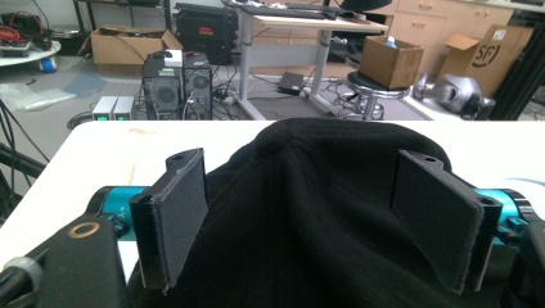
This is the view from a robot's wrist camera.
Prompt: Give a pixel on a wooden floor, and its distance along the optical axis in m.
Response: The camera can't see the wooden floor from here.

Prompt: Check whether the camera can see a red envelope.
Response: No.

